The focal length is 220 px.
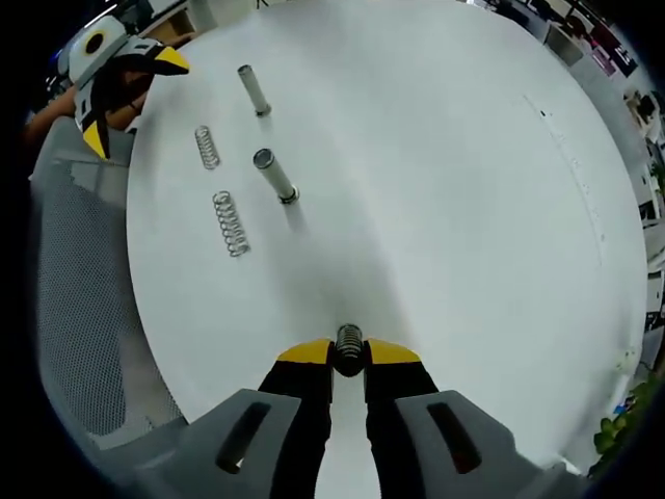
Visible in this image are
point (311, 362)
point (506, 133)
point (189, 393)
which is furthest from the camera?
point (506, 133)

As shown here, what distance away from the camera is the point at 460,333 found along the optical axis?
142 mm

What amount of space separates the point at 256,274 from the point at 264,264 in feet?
0.033

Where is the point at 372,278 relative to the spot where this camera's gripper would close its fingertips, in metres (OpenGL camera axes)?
(0.017, 0.039, -0.025)

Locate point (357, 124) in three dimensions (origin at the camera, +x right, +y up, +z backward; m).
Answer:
(0.014, 0.105, -0.171)

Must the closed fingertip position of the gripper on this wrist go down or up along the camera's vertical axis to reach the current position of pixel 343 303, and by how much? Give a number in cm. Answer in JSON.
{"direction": "up", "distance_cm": 2.2}

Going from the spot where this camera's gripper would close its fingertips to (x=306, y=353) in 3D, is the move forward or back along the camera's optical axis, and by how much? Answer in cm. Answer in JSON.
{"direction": "back", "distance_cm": 3.6}

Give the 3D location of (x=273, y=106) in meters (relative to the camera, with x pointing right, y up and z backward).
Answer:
(-0.066, 0.135, -0.177)

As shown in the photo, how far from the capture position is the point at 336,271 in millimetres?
151

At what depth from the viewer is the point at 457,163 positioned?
0.164 meters

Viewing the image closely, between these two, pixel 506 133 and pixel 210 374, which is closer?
pixel 210 374

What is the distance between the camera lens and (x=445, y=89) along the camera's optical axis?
0.180 metres

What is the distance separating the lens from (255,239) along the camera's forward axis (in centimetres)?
15.6

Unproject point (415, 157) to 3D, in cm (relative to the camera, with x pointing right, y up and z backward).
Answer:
(6.1, 7.2, -16.5)

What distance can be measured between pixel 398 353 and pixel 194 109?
0.307 m

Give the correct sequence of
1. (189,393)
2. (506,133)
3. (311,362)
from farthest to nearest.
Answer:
(506,133) → (189,393) → (311,362)

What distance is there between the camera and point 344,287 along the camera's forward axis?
14.9 centimetres

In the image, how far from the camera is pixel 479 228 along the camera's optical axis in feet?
0.507

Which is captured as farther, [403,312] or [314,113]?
[314,113]

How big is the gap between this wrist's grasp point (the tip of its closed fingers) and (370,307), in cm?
3.3

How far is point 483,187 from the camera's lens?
160 millimetres

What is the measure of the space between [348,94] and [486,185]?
0.508ft

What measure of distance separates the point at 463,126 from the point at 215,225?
24.6cm

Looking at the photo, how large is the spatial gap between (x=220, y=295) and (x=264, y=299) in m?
0.038

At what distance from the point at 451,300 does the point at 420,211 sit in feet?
0.234

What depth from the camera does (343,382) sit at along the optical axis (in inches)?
5.43

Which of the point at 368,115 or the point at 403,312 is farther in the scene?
the point at 368,115
